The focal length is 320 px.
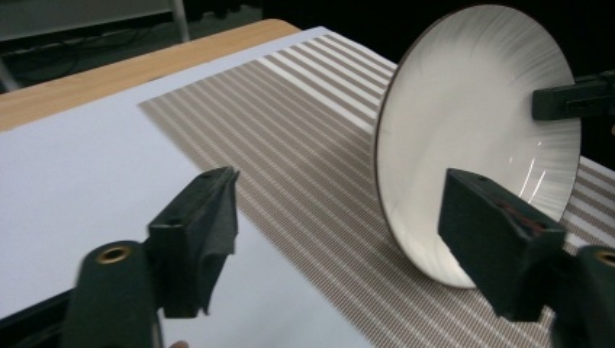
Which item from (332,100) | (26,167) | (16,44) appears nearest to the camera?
(26,167)

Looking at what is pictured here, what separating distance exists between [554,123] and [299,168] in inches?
8.17

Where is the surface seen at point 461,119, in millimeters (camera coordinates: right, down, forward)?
(113, -40, 230)

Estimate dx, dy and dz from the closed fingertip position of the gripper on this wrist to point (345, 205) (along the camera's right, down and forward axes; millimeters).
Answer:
(21, 17, 140)

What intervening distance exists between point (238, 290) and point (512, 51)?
0.25 m

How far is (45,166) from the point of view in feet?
0.83

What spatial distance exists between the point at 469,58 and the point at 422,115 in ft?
0.18

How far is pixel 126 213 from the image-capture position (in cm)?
23.1

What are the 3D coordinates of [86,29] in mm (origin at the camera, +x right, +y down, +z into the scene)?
(-972, -635, 1369)

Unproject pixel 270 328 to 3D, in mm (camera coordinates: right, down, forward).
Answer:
(-22, 92, 188)

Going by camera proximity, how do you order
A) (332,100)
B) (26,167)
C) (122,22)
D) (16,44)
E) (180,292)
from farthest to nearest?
(122,22)
(16,44)
(332,100)
(26,167)
(180,292)

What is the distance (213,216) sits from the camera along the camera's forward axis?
0.08 m

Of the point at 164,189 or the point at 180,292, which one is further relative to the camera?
the point at 164,189

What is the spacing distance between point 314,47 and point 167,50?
0.20m

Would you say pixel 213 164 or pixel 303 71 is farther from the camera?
pixel 303 71

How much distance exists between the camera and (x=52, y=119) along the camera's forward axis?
0.29 meters

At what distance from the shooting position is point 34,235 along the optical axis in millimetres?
214

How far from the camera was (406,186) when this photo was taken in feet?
0.66

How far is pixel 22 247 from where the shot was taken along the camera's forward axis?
0.680 feet

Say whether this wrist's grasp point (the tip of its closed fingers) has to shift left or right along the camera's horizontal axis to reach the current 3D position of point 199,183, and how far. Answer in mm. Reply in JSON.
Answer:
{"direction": "left", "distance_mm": 40}

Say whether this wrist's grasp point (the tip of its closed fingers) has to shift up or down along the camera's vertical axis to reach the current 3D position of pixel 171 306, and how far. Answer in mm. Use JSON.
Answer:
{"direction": "down", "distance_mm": 23}

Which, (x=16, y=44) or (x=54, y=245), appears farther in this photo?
(x=16, y=44)

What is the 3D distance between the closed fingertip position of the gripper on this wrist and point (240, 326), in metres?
0.12

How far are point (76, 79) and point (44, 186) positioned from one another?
181 millimetres

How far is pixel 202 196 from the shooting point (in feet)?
0.26

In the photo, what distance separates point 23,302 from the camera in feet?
0.61

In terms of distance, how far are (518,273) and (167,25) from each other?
82.53 inches
